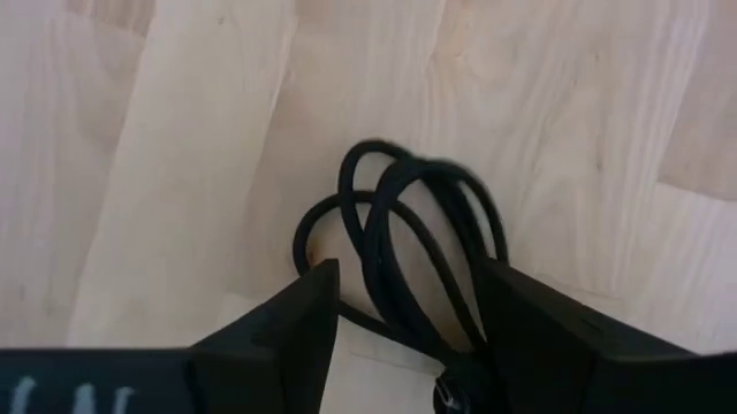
Estimate, in the real 3D scene, the distance from point (555, 235) to point (225, 71).
[a] 13 centimetres
[b] 8 centimetres
[c] 21 centimetres
[d] 33 centimetres
[a] 13 centimetres
Estimate, in the real 3D scene, the distance from point (95, 319) to point (270, 73).
[a] 10 centimetres
[b] 32 centimetres
[c] 18 centimetres
[a] 10 centimetres
Estimate, in the real 3D scene, the distance from point (357, 289) to point (440, 236).
[a] 6 centimetres
[b] 3 centimetres
[b] 3 centimetres
